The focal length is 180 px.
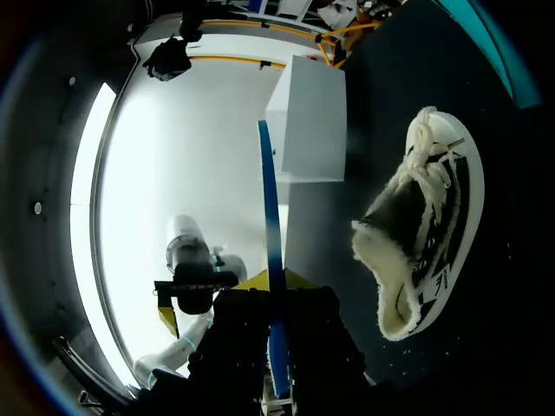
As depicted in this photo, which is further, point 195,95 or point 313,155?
point 195,95

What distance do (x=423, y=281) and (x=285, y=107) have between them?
687 millimetres

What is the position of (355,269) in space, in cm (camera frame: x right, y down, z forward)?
(14.4, 12.0, 30.7)

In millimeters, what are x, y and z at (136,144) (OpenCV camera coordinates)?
(-1397, -607, 1339)

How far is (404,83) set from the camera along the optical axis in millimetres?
187

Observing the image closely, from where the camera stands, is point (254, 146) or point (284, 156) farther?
point (254, 146)

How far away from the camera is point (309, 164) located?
1.158ft

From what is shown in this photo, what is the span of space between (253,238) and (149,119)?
1.616 meters

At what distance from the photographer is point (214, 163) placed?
5.051 feet

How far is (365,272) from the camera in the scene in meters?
0.277

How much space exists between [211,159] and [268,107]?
3.453 ft

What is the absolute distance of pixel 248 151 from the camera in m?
1.610

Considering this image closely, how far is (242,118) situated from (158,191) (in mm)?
1048

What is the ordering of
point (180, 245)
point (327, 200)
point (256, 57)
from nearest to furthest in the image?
point (180, 245) → point (327, 200) → point (256, 57)

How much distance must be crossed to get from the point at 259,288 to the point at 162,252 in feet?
5.747

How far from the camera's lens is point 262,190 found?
1645 millimetres

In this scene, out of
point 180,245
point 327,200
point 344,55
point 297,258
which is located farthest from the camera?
point 344,55

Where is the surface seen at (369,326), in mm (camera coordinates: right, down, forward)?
(155, 204, 232)

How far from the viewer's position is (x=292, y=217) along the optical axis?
2.294 ft

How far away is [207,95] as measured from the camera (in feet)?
4.942

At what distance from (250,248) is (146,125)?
63.72 inches

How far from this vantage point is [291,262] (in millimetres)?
664

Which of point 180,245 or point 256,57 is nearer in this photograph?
point 180,245
